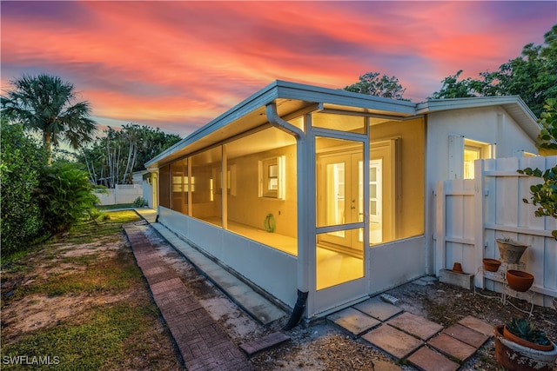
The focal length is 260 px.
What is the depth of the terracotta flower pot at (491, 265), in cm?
332.6
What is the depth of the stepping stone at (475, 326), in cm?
268.0
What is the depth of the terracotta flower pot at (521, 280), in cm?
299.4
